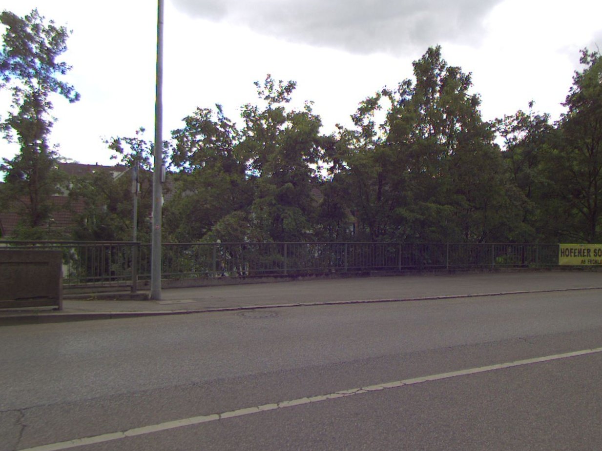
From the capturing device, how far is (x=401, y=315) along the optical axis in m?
8.29

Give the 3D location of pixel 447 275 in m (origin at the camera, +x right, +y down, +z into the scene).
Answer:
(5.08, 1.67, 16.53)

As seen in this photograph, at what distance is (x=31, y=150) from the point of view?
1537cm

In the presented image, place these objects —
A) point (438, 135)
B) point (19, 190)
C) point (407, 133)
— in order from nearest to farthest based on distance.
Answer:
1. point (19, 190)
2. point (407, 133)
3. point (438, 135)

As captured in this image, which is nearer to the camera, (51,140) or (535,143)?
(51,140)

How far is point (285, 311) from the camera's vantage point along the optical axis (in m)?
8.33

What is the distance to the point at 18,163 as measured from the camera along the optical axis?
15168 mm

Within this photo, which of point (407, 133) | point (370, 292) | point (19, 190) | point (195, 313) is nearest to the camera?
point (195, 313)

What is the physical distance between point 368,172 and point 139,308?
1519 cm

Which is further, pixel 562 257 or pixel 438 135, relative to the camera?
pixel 438 135

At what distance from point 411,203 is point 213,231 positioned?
762 centimetres

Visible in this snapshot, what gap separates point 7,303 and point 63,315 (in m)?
0.89

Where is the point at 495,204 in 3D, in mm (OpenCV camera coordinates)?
(8796, -902, 21513)

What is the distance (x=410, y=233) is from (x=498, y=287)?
6614 mm

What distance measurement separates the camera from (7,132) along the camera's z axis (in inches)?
572

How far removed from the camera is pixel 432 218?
19596mm

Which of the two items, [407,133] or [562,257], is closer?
[407,133]

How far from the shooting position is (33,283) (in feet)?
24.9

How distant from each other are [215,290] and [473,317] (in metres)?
6.28

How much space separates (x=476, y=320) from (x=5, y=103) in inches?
642

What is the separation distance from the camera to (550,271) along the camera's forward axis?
725 inches

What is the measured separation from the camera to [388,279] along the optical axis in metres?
15.0

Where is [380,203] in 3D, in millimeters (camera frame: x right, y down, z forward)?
(3200, -868, 19200)
